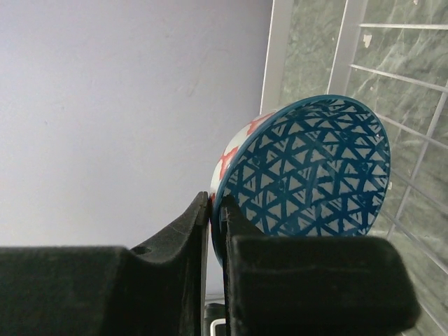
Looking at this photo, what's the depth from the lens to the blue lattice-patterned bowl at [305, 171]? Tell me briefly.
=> The depth is 18.8 cm.
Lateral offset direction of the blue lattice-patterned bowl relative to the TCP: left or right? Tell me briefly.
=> The answer is right.
